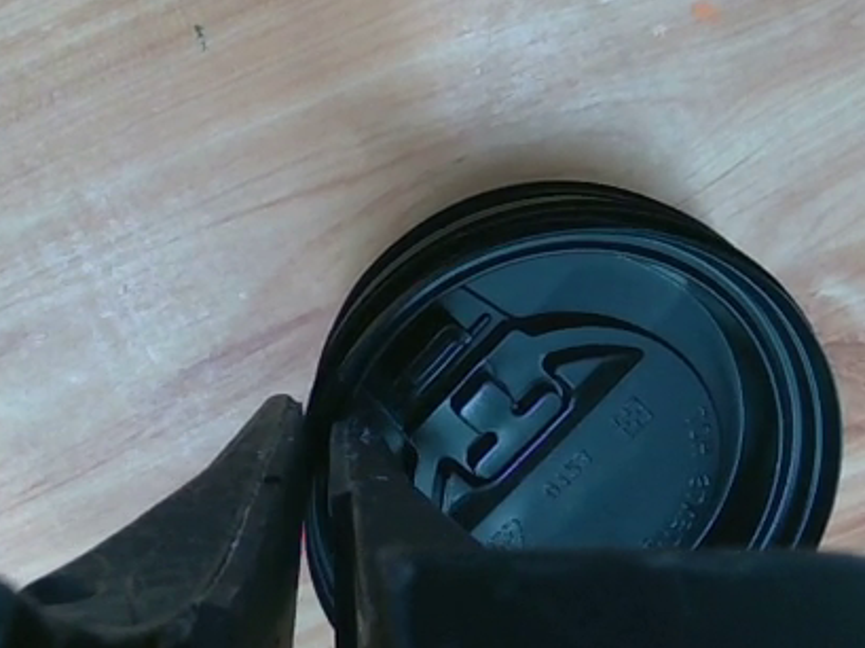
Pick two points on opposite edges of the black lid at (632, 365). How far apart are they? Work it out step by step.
Real size ≈ 9.1 cm
Edge pixels: (320, 365), (825, 365)
Size in the image = 825 − 320 = 505 px
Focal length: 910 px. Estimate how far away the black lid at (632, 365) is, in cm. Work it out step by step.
Distance from the camera = focal length × real size / size in the image = 910 × 9.1 / 505 = 16.4 cm
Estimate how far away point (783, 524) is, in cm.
16.8
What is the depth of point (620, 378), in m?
0.162
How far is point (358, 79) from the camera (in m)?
0.176
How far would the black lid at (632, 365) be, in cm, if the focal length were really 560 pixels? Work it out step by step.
Distance from the camera = focal length × real size / size in the image = 560 × 9.1 / 505 = 10.1 cm
